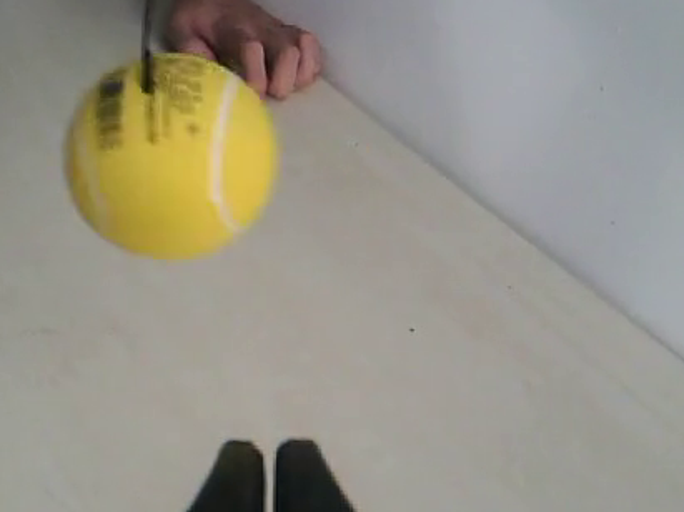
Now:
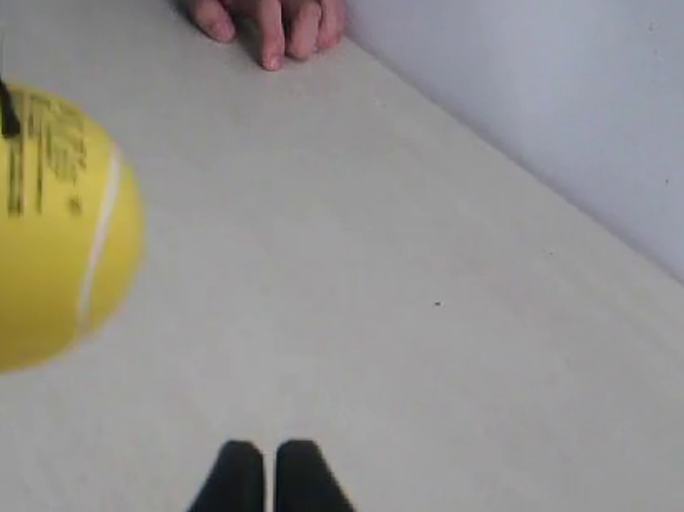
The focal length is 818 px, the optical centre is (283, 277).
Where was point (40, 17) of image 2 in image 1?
[34, 50]
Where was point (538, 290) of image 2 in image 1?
[500, 318]
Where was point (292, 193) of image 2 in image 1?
[277, 225]
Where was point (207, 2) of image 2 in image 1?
[193, 42]
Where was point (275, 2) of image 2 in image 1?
[258, 45]
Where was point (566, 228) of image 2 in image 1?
[524, 262]
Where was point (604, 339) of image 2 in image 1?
[559, 364]
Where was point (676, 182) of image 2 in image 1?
[621, 223]
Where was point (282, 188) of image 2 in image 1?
[267, 220]
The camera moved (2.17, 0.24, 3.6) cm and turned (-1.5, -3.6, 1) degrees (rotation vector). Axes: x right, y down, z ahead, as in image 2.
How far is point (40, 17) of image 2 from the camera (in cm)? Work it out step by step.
In image 1: (34, 50)
Lens distortion: small
Corrected for the turn = (34, 50) rotated by (1.5, 3.6, -1) degrees = (83, 35)
Parallax in x = 83 − 40 = 43 px
Pixels from centre = 83 − 283 = -200 px
Depth = (focal length × move right − pixels from centre × move ahead) ÷ parallax = (818 × 2.17 − (-200) × 3.6) ÷ 43 = (1775.06 − (-720)) ÷ 43 = 2495.06 ÷ 43 = 58.0 cm
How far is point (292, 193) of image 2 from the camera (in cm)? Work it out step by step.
In image 1: (277, 225)
Lens distortion: small
Corrected for the turn = (277, 225) rotated by (1.5, 3.6, -1) degrees = (327, 203)
Parallax in x = 327 − 292 = 35 px
Pixels from centre = 327 − 283 = 44 px
Depth = (focal length × move right − pixels from centre × move ahead) ÷ parallax = (818 × 2.17 − 44 × 3.6) ÷ 35 = (1775.06 − 158.4) ÷ 35 = 1616.66 ÷ 35 = 46.2 cm
